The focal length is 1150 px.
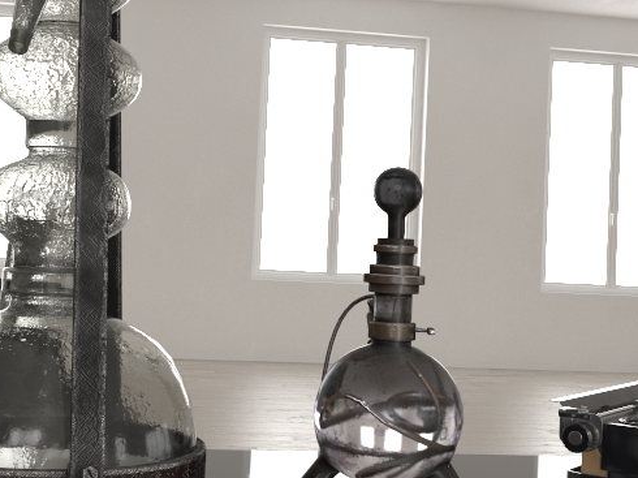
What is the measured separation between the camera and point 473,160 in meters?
12.3

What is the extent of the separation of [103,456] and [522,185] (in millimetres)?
11936

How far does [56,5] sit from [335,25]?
1135 cm

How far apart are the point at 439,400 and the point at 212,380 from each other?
8.99 metres

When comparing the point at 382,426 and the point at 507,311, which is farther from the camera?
the point at 507,311

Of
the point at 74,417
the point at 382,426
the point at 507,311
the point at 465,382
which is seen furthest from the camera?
the point at 507,311

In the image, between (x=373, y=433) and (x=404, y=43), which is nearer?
(x=373, y=433)

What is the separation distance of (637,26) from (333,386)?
12513 millimetres

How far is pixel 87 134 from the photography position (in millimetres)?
708

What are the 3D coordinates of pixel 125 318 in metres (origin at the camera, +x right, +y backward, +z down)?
(-1.93, -11.43, 0.79)

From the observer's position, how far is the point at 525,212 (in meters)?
12.4

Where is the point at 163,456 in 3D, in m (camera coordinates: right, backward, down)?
(-0.10, -0.73, 0.14)

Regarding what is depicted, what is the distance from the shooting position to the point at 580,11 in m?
12.3

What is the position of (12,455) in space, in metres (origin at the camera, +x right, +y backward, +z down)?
(-0.18, -0.68, 0.13)

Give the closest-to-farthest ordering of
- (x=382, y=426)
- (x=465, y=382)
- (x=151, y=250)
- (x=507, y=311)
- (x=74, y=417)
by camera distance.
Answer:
(x=74, y=417), (x=382, y=426), (x=465, y=382), (x=151, y=250), (x=507, y=311)

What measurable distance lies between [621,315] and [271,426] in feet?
20.7

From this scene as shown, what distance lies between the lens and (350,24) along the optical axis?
11952 mm

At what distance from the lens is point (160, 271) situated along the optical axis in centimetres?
1151

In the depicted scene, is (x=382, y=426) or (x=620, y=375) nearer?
(x=382, y=426)

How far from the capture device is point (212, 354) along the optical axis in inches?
458

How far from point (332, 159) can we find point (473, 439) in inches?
206

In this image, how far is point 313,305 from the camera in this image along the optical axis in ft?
38.9

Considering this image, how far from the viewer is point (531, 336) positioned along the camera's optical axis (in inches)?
488
